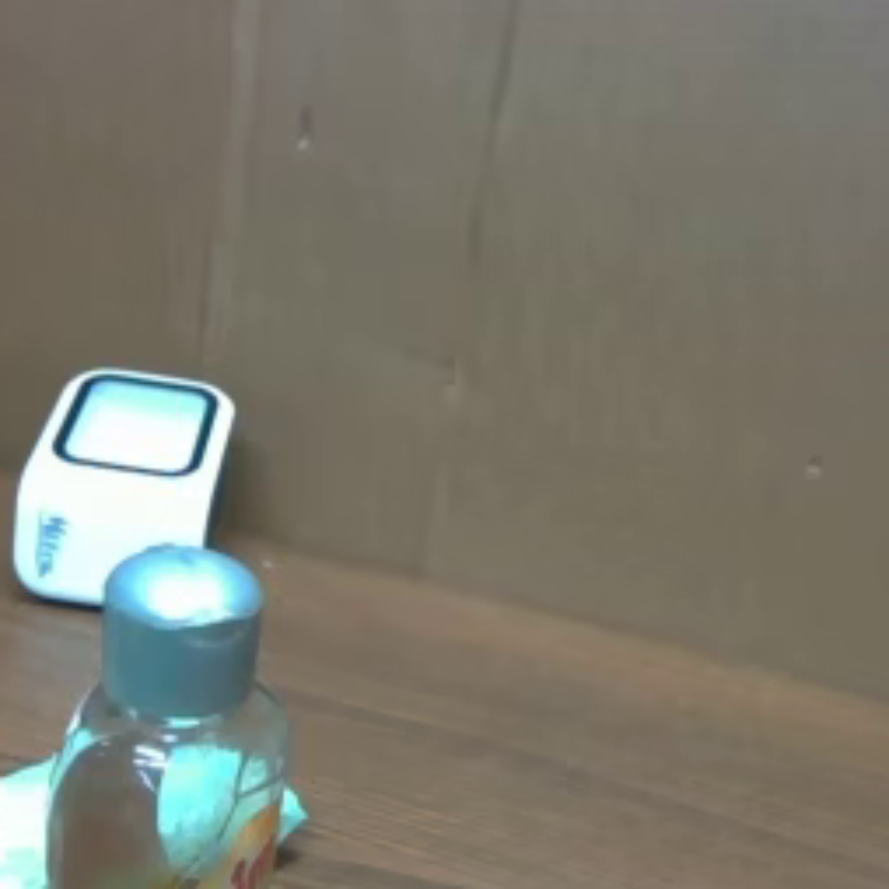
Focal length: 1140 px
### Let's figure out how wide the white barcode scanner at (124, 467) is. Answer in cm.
Approximately 9.0 cm

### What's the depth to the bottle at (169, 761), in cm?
Approximately 22.4 cm

